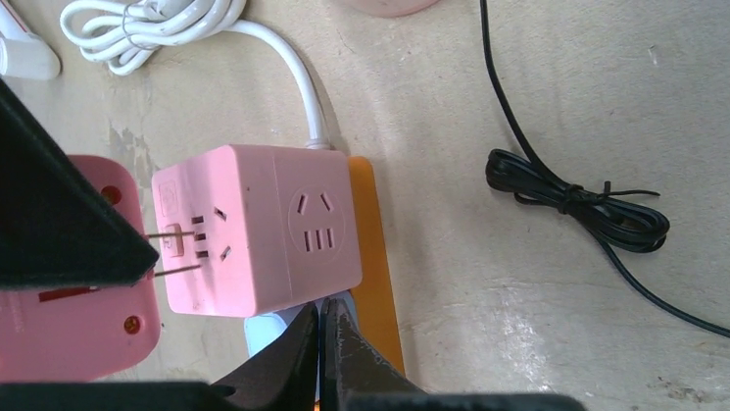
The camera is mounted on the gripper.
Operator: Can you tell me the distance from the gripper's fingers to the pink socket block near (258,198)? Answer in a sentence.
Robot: The pink socket block near (258,198) is located 4 cm from the end effector's fingertips.
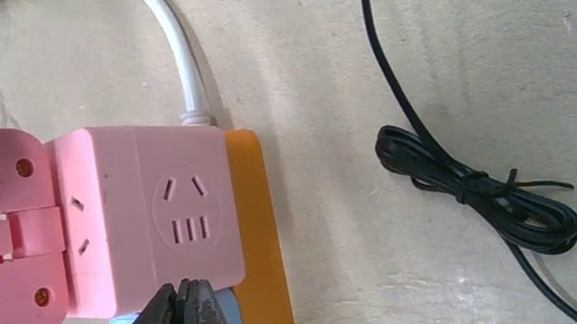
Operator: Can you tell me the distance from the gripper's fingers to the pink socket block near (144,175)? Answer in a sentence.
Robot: The pink socket block near (144,175) is located 5 cm from the end effector's fingertips.
